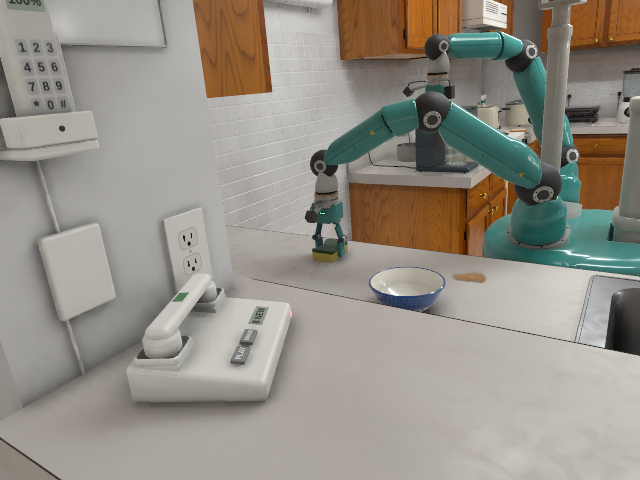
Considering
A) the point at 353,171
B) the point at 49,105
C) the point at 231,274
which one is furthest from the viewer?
the point at 353,171

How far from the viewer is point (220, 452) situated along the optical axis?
0.433m

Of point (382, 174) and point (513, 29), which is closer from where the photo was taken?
point (382, 174)

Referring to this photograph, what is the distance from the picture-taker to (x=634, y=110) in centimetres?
113.7

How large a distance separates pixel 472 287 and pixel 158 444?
75.8cm

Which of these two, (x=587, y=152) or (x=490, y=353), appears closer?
(x=490, y=353)

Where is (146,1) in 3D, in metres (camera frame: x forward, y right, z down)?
(0.593, -0.218, -0.300)

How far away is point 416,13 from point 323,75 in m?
0.512

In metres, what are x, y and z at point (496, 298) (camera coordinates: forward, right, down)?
(0.966, 0.361, 0.120)

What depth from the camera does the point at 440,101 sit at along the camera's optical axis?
1.050m

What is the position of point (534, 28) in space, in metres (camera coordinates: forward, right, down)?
(3.990, 1.815, -1.790)

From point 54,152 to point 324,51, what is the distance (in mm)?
1898

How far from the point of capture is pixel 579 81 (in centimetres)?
392.9

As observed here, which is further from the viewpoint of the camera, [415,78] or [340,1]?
[415,78]

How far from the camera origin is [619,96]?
378.9 centimetres

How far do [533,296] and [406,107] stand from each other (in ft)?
1.615

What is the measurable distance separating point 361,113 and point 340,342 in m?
2.082

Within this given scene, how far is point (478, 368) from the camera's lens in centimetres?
52.4

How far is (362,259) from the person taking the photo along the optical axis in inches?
48.72

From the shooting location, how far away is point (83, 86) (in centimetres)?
54.0

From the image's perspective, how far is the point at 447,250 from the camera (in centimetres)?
227.7

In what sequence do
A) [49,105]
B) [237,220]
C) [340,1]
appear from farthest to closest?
[340,1], [237,220], [49,105]

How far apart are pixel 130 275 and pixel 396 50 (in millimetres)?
1844
